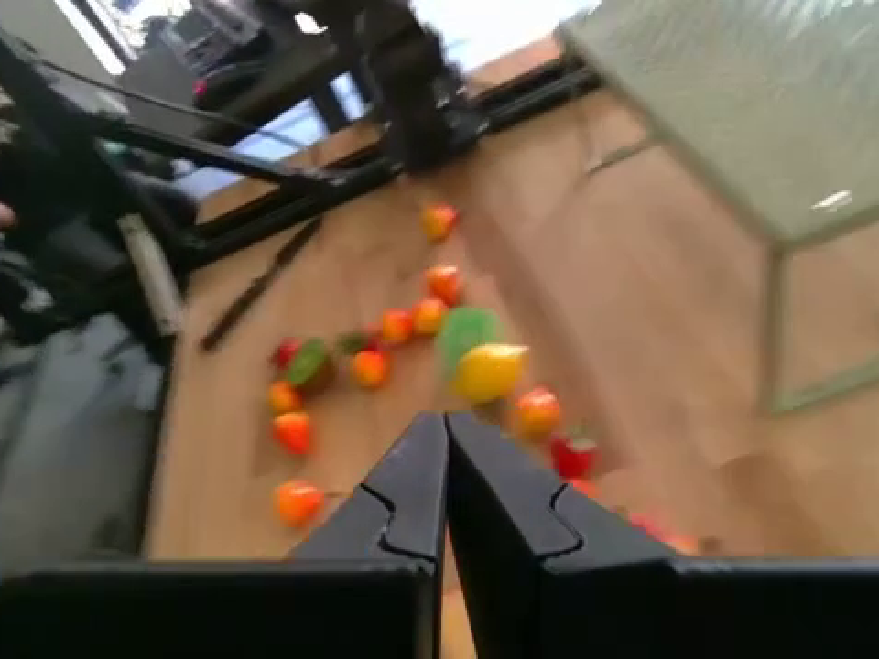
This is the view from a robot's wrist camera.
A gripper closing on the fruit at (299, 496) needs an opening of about 3.7 cm.
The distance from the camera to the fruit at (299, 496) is 45.8 cm.
